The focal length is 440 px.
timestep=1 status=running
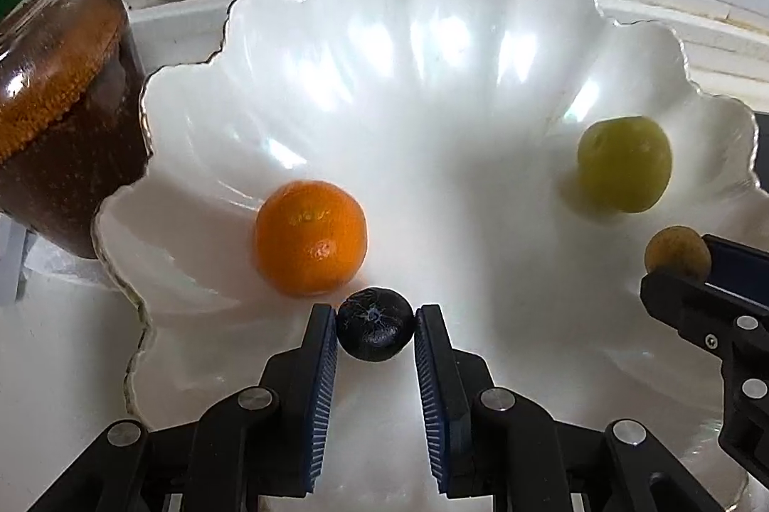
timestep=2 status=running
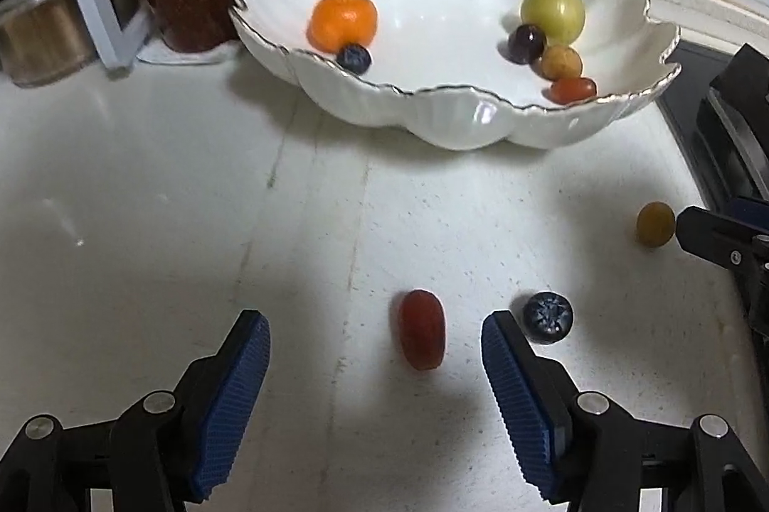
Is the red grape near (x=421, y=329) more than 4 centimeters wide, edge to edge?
no
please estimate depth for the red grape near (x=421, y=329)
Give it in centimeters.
Maybe 15.8 centimeters.
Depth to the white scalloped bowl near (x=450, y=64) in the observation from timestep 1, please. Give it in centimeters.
23.1 centimeters, roughly.
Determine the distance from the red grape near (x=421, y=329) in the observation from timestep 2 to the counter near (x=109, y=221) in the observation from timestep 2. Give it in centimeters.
It comes to 17.3 centimeters.
